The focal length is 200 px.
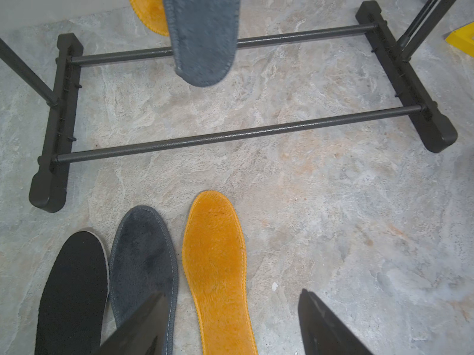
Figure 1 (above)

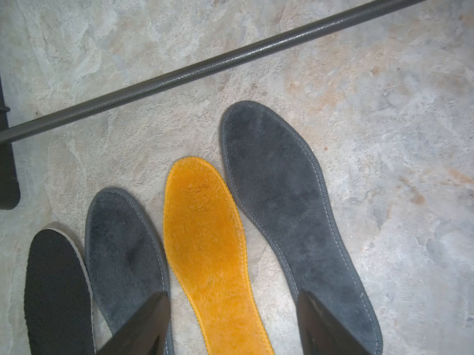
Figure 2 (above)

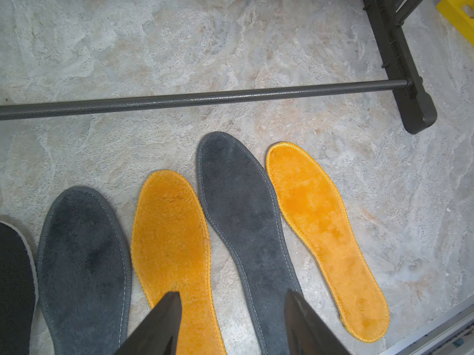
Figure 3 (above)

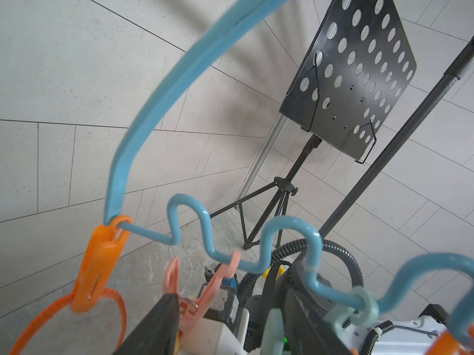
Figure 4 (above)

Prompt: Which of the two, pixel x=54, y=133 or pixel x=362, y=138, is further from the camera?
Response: pixel x=362, y=138

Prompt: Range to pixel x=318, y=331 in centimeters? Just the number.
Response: 6.5

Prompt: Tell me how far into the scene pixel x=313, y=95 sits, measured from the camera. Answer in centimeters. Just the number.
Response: 38.9

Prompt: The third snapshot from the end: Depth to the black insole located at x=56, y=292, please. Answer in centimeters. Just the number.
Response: 19.3

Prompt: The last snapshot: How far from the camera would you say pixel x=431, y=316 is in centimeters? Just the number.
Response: 30.5

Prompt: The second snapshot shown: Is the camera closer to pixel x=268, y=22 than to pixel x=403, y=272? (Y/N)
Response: N

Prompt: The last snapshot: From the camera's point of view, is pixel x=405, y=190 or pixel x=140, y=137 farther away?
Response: pixel x=405, y=190

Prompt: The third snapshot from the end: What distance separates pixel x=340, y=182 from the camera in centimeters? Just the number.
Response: 19.6

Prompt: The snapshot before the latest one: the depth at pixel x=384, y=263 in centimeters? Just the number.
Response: 24.9

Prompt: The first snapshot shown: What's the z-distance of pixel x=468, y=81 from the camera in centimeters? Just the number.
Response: 37.2

